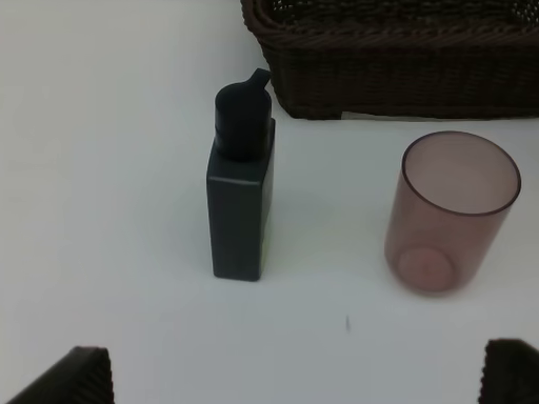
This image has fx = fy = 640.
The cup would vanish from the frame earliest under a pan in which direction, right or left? left
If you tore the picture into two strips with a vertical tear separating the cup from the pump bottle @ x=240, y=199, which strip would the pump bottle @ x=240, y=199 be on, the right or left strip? left
